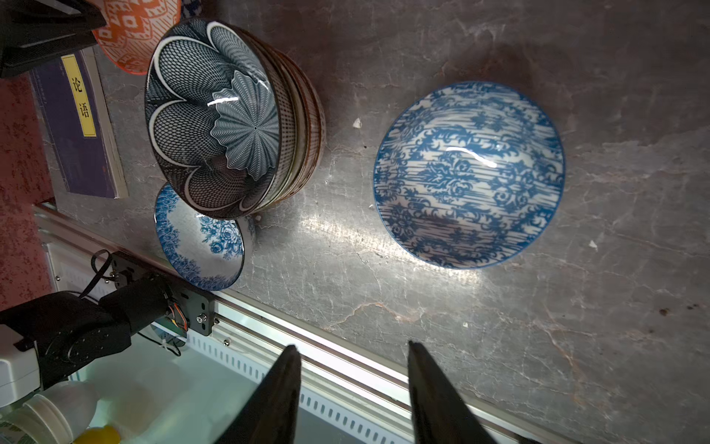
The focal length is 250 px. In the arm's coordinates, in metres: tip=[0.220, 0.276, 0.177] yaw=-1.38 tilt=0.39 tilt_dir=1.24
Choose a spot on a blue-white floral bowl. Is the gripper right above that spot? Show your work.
Blue-white floral bowl: at (200, 238)
Going straight down, the gripper lands at: (398, 250)
Gap right in the picture: about -0.249 m
Gap up in the picture: about -0.032 m (measured parallel to the ground, though from here the point appears above the landing spot)
Picture right, in the arm's axes = (cos(yaw), sin(yaw)) = (cos(-1.38), sin(-1.38)) = (0.190, -0.982)
Picture up, in the arm's axes = (-sin(yaw), cos(yaw)) = (0.982, 0.190)
Move = gap right * picture right + gap up * picture up = -0.249 * (0.190, -0.982) + (-0.032) * (0.982, 0.190) = (-0.079, 0.238) m
New position = tip + move = (0.220, 0.276) + (-0.079, 0.238) = (0.141, 0.514) m
Length of the move = sqrt((-0.079)^2 + 0.238^2) = 0.251 m
Lined up (within 0.02 m)? 0.251 >= 0.02, so no
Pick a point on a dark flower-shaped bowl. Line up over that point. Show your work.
Dark flower-shaped bowl: at (216, 115)
Going straight down, the gripper lands at: (398, 250)
Gap right in the picture: about -0.151 m
Gap up in the picture: about 0.094 m
Picture right, in the arm's axes = (cos(yaw), sin(yaw)) = (cos(-1.38), sin(-1.38)) = (0.190, -0.982)
Picture up, in the arm's axes = (-sin(yaw), cos(yaw)) = (0.982, 0.190)
Move = gap right * picture right + gap up * picture up = -0.151 * (0.190, -0.982) + 0.094 * (0.982, 0.190) = (0.064, 0.166) m
New position = tip + move = (0.220, 0.276) + (0.064, 0.166) = (0.284, 0.442) m
Length of the move = sqrt(0.064^2 + 0.166^2) = 0.178 m
Already lined up (within 0.02 m)? 0.178 >= 0.02, so no
